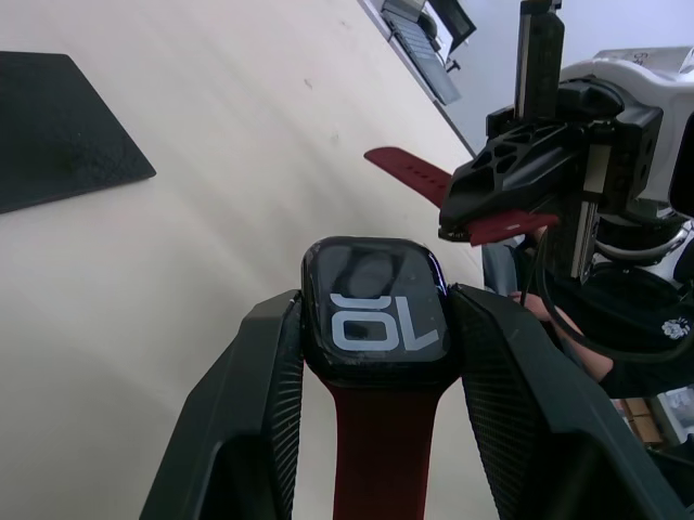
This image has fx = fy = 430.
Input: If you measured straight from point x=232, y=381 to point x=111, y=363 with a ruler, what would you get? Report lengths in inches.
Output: 2.9 inches.
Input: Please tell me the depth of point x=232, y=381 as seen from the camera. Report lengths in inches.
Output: 2.6 inches.
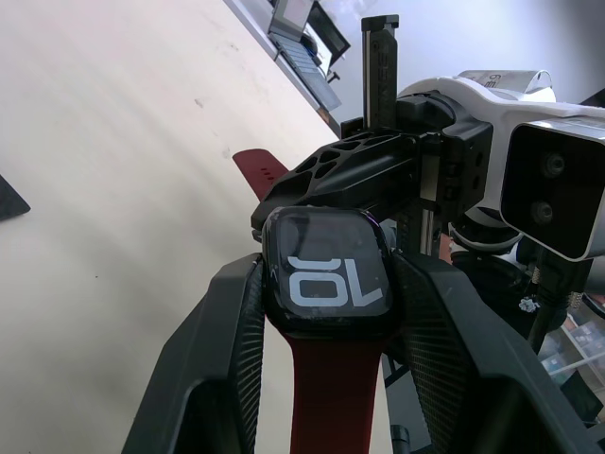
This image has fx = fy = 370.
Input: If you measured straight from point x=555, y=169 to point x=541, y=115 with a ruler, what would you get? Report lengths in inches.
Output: 1.0 inches.
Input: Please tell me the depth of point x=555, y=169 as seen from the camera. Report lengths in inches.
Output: 4.8 inches.
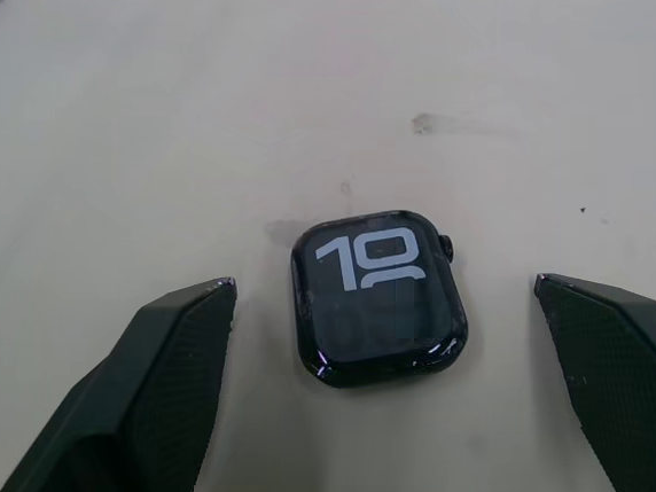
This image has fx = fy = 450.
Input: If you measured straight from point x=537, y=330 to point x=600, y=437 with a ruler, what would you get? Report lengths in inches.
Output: 1.0 inches.
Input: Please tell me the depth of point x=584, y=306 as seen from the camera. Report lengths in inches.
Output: 3.1 inches.
